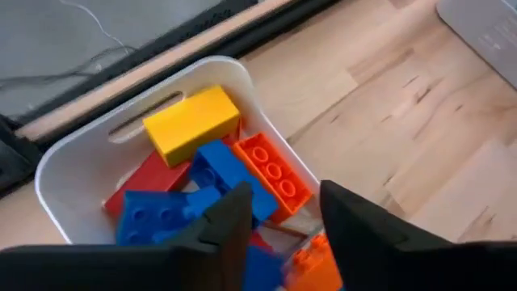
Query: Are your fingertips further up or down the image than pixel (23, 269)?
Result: Up
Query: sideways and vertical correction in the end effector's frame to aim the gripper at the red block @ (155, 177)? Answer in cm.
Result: Left 8.7 centimeters, then down 2.9 centimeters
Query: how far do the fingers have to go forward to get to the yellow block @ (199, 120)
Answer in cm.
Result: Roughly 7.9 centimeters
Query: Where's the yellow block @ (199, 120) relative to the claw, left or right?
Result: Left
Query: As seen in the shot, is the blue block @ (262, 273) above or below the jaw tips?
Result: Below
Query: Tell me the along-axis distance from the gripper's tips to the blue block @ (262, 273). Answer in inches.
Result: Roughly 0.8 inches
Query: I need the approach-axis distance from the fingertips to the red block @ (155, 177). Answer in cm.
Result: Roughly 7.4 centimeters
